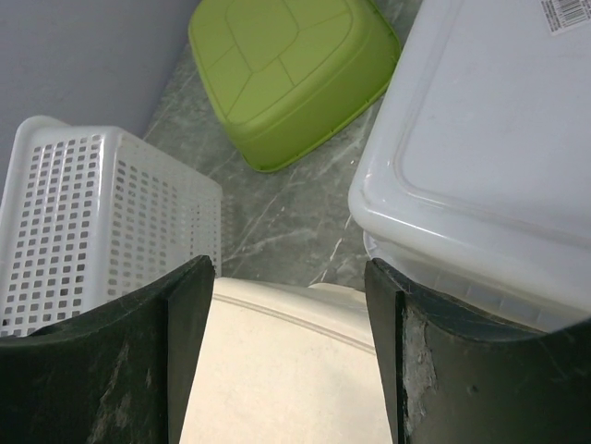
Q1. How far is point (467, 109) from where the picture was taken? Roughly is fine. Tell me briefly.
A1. Point (467, 109) lies at roughly 26 cm from the camera.

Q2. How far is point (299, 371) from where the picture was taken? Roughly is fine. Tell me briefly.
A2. Point (299, 371) lies at roughly 22 cm from the camera.

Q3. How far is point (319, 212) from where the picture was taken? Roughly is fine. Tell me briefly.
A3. Point (319, 212) lies at roughly 47 cm from the camera.

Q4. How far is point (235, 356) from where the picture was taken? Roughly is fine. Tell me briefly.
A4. Point (235, 356) lies at roughly 25 cm from the camera.

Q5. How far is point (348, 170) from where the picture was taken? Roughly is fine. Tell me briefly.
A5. Point (348, 170) lies at roughly 47 cm from the camera.

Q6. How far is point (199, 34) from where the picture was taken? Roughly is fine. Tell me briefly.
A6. Point (199, 34) lies at roughly 58 cm from the camera.

